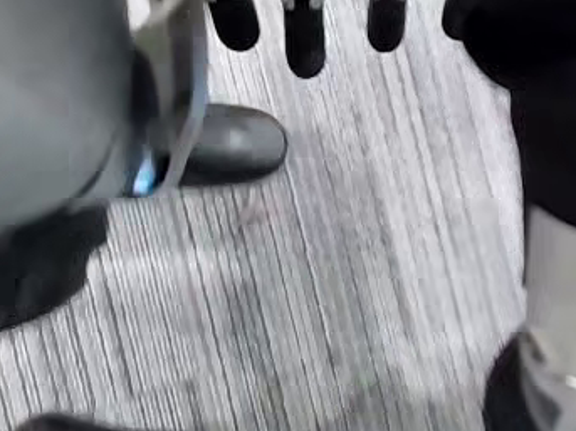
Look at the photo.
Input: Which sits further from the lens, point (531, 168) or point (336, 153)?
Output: point (336, 153)
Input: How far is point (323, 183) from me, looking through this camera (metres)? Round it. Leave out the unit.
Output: 0.44
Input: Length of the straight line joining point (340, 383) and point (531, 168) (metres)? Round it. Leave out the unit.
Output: 0.42
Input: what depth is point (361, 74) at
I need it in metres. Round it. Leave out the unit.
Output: 0.44
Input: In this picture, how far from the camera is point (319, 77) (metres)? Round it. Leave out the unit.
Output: 0.43
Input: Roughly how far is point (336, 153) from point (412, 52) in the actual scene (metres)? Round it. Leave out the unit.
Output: 0.12
